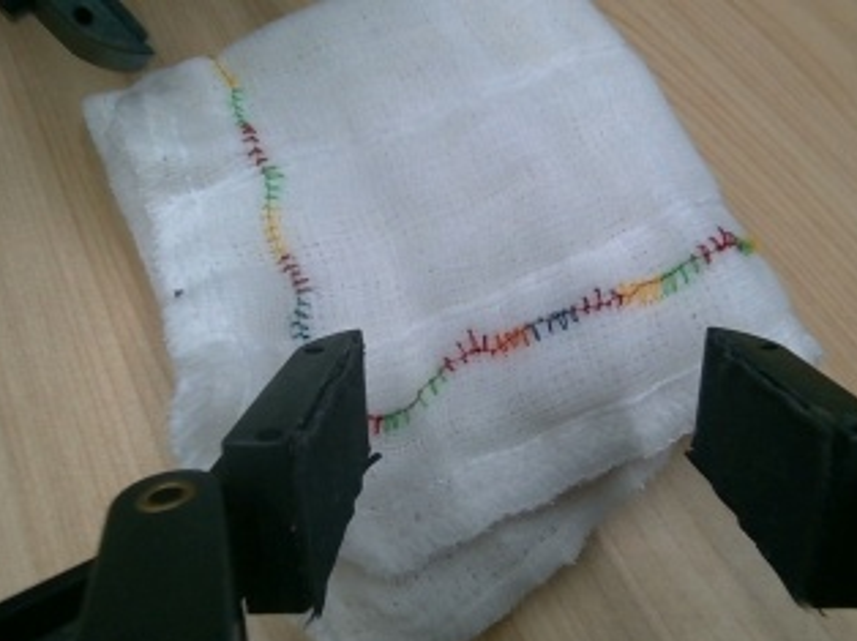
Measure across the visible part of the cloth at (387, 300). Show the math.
True span ≈ 11.8 cm
Edge pixels: (173, 433), (674, 123)
Apparent span = √((674 - 173)² + (433 - 123)²) = 589 px
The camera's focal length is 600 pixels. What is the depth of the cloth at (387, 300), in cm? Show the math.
Depth = focal length · true span / apparent span = 600 · 11.8 / 589 = 12.0 cm
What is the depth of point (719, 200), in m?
0.127
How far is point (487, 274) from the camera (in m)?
0.123
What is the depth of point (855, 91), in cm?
19.9
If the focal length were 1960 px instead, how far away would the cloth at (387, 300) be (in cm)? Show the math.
Depth = focal length · true span / apparent span = 1960 · 11.8 / 589 = 39.3 cm
